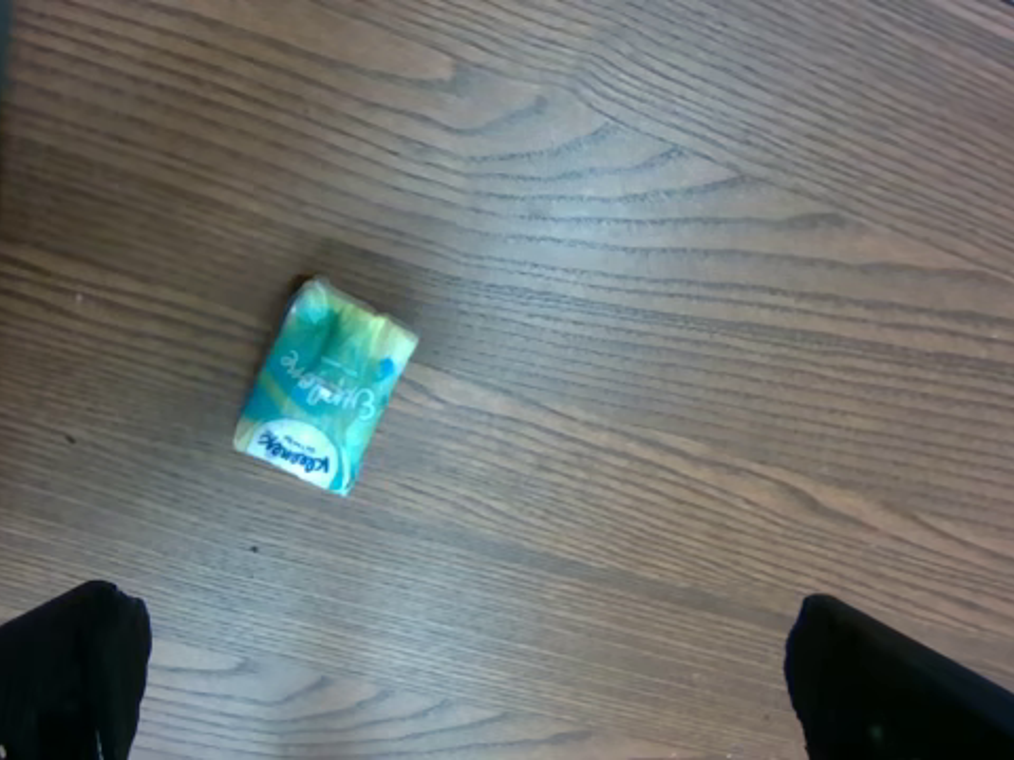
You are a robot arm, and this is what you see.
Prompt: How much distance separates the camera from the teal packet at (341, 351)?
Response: The teal packet at (341, 351) sits about 26.3cm away.

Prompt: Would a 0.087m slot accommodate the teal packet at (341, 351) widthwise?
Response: Yes.

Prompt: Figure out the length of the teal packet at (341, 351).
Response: I make the teal packet at (341, 351) about 7.3cm.

